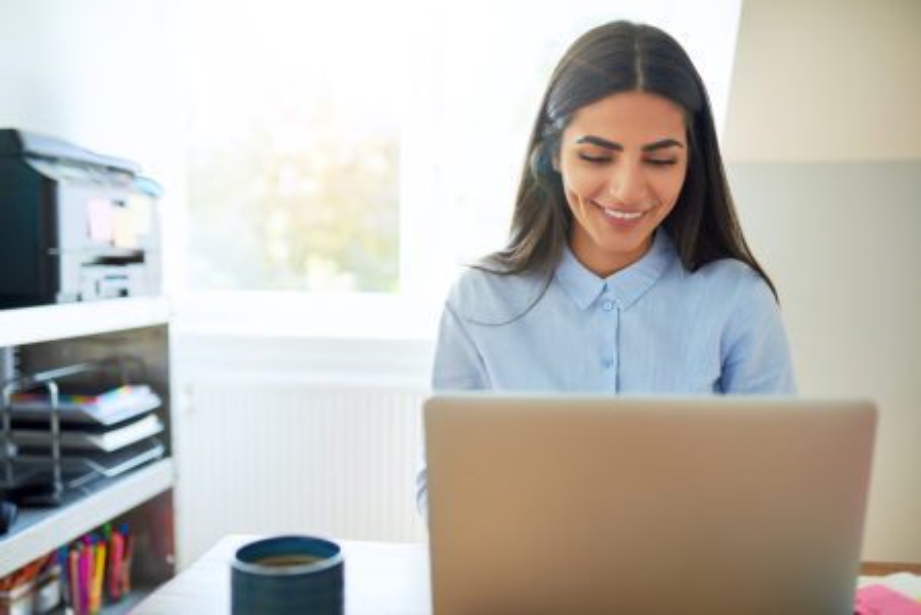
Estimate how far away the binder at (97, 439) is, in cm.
168.9
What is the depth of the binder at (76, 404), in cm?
168.8
